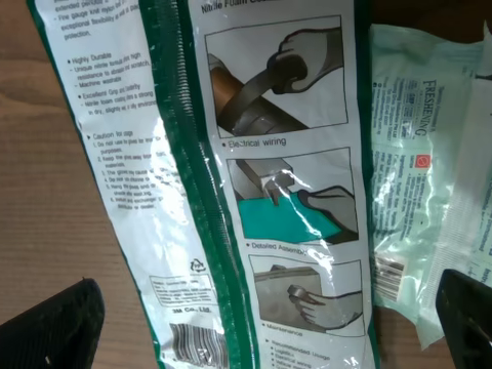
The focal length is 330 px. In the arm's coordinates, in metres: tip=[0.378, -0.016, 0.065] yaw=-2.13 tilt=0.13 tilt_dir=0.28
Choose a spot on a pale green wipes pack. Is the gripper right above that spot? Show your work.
Pale green wipes pack: pixel (483, 182)
Spot straight below the gripper: (274, 228)
Offset right in the image ≈ 0.072 m
Offset up in the image ≈ 0.028 m
Image right, in the arm's axes = (cos(yaw), sin(yaw)) = (cos(-2.13), sin(-2.13)) = (-0.531, -0.848)
Image up, in the arm's axes = (-sin(yaw), cos(yaw)) = (0.848, -0.531)
Move = offset right * image right + offset up * image up = 0.072 * (-0.531, -0.848) + 0.028 * (0.848, -0.531) = (-0.014, -0.076) m
Goal = tip + move = (0.378, -0.016) + (-0.014, -0.076) = (0.364, -0.092) m
Distance to move = sqrt((-0.014)^2 + (-0.076)^2) = 0.077 m
Lined up (within 0.02 m)? 0.077 >= 0.02, so no
